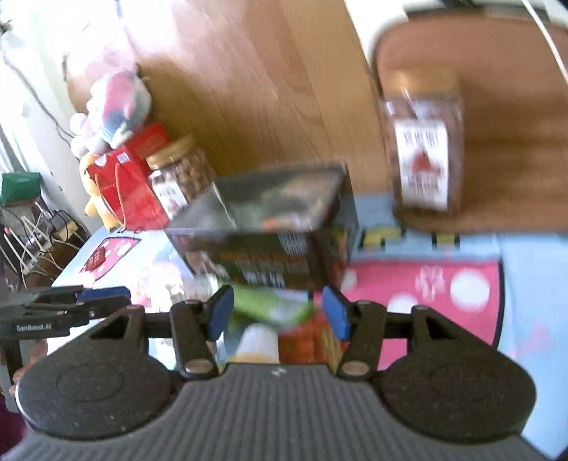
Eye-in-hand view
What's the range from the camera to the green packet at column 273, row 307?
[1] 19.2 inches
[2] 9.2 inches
[2]
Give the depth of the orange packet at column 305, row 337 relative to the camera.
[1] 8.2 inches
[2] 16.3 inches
[1]
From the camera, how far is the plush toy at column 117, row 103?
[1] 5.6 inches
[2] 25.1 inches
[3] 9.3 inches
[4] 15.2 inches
[4]
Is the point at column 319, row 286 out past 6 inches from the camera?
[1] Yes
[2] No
[1]
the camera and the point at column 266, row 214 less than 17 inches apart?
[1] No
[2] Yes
[2]
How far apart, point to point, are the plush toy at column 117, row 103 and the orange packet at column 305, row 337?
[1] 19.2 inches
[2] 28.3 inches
[1]
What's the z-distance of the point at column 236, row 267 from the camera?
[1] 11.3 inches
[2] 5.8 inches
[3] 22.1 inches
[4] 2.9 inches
[1]
